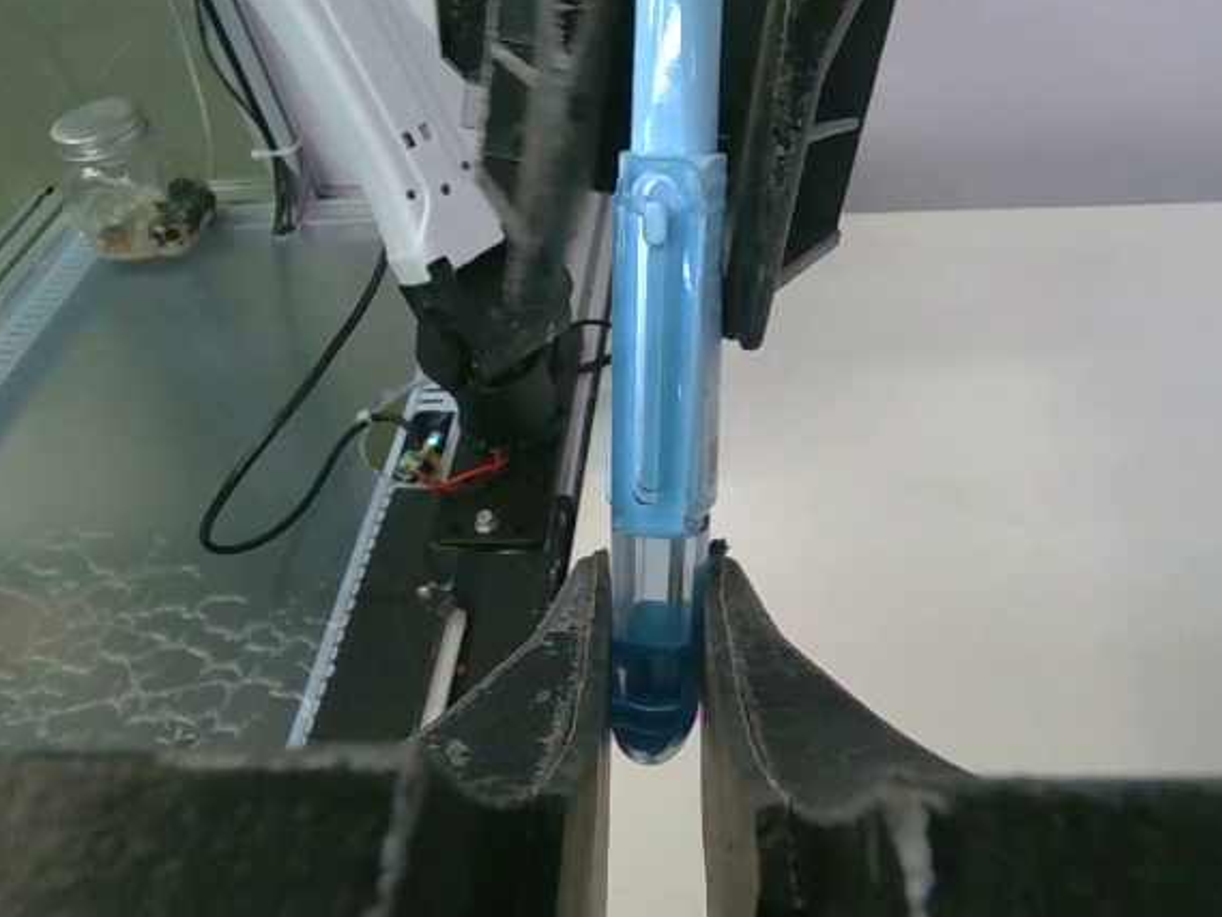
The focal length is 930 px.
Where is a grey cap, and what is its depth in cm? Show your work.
Pixel: (97, 127)
Endpoints: (57, 147), (139, 109)
Apparent span = √((139 - 57)² + (147 - 109)²) = 90 px
Real span ≈ 6.8 cm
Distance from the camera = focal length × real span / apparent span = 930 × 6.8 / 90 = 70.3 cm
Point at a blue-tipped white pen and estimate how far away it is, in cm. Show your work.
Pixel: (673, 168)
Endpoints: (612, 356), (718, 359)
Apparent span = √((718 - 612)² + (359 - 356)²) = 106 px
Real span ≈ 1.3 cm
Distance from the camera = focal length × real span / apparent span = 930 × 1.3 / 106 = 11.4 cm
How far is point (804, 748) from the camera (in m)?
0.077
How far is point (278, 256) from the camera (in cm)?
78.1
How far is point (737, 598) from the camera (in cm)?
12.2
